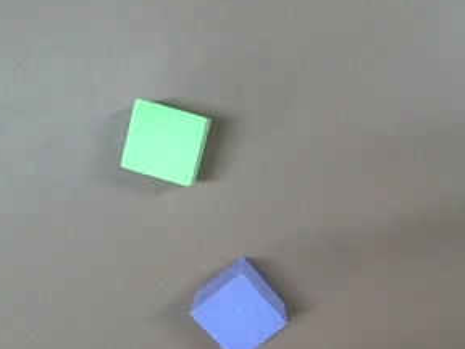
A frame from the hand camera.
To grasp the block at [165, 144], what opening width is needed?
64 mm

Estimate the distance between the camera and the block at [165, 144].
517 mm

